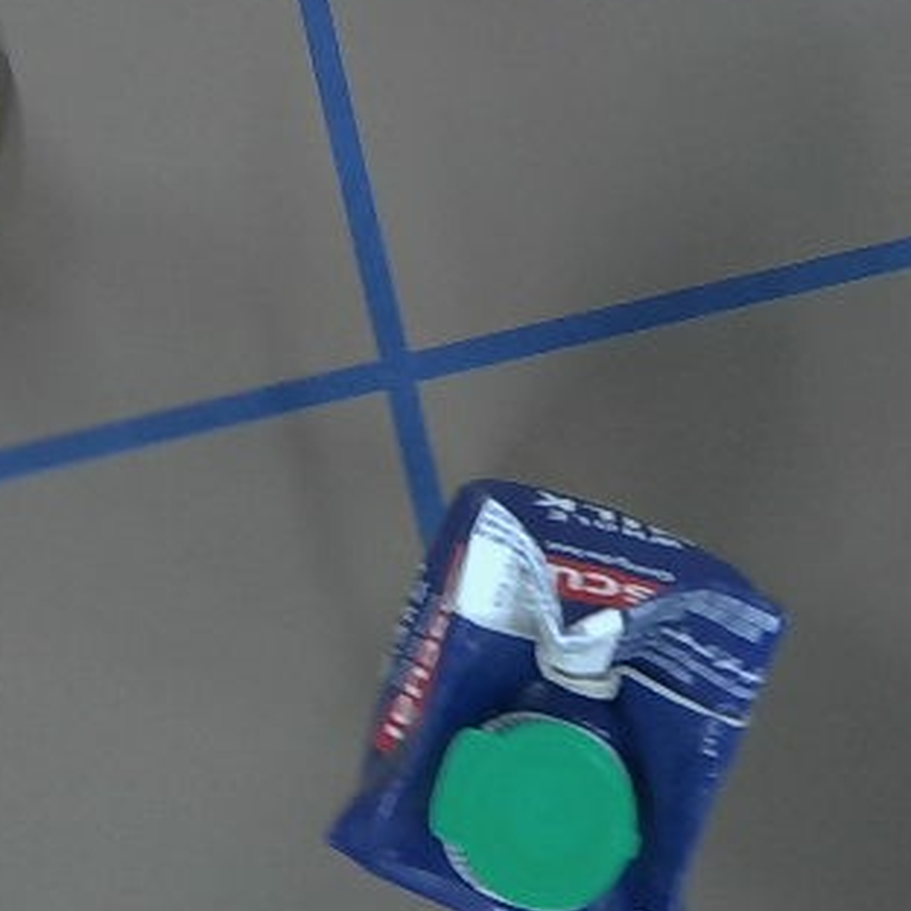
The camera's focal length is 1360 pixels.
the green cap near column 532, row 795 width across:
3.4cm
